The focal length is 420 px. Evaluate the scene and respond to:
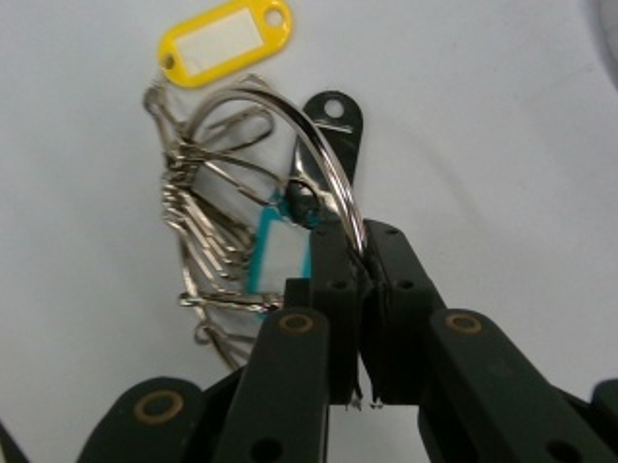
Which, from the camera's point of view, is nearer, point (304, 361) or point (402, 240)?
point (304, 361)

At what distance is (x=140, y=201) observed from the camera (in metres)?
0.15

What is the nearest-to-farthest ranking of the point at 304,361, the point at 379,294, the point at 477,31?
the point at 304,361, the point at 379,294, the point at 477,31

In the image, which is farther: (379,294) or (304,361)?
(379,294)

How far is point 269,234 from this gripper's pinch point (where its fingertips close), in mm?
45

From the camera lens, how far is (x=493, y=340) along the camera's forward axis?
0.220 ft

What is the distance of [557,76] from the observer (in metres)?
0.14

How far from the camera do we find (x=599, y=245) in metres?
0.14

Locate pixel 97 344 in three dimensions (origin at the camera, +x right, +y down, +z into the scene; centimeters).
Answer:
(-8.0, 4.3, 15.9)

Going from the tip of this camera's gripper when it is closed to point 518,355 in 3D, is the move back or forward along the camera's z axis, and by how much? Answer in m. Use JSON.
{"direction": "back", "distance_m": 0.050}

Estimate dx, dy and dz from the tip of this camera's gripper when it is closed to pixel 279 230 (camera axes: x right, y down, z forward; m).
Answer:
(-0.022, -0.007, 0.036)

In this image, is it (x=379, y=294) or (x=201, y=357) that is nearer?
(x=379, y=294)

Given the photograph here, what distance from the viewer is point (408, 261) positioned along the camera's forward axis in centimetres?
8.9

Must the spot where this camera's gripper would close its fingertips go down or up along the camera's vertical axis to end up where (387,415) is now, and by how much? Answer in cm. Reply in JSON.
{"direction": "down", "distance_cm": 6.2}

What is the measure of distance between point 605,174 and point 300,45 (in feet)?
0.38

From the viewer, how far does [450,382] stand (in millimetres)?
62

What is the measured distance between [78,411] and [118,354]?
0.095 ft

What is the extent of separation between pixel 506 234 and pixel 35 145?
0.17m

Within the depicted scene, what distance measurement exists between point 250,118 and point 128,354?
9.8 centimetres

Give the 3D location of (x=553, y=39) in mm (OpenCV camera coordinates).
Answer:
(83, -65, 139)

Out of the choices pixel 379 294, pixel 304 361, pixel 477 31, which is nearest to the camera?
pixel 304 361

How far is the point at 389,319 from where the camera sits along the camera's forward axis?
0.257ft

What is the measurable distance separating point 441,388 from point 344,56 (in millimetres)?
116

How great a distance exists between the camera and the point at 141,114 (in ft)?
0.49

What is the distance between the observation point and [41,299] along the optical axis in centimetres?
15.9

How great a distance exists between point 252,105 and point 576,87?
0.11m

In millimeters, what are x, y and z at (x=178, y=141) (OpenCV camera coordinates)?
(-44, -30, 142)
